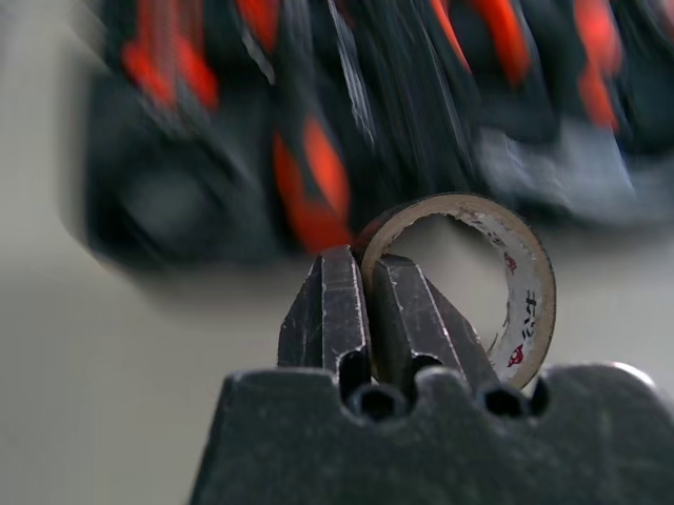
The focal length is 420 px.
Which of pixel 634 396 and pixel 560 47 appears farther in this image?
pixel 560 47

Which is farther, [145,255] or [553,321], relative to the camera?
[145,255]

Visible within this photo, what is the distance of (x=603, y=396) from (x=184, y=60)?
0.19 m

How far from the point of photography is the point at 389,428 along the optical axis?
0.06 m

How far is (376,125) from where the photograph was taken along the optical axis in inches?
6.54

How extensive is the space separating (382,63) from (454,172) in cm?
5.6

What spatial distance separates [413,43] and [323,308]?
0.483 feet

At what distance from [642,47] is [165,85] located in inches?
8.12

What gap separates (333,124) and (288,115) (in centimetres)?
1.8

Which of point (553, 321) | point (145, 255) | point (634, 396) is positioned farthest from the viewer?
point (145, 255)

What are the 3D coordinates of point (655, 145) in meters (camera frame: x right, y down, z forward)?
(0.134, -0.043, 0.170)

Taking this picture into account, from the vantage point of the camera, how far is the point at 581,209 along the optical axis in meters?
0.16

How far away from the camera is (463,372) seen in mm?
62

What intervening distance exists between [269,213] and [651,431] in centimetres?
13.2

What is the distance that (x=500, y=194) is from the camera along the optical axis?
162 millimetres

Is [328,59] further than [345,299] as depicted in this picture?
Yes

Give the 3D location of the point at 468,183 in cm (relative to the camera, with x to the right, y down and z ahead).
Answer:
(5.3, -2.6, 16.2)

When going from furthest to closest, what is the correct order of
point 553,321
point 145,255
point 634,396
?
point 145,255
point 553,321
point 634,396

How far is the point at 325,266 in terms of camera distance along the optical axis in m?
0.09

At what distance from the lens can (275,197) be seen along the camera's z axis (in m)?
0.16

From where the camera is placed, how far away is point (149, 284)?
153 mm

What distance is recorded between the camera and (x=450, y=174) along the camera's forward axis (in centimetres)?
16.1

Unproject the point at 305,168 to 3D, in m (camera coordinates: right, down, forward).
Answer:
(-0.010, -0.031, 0.162)
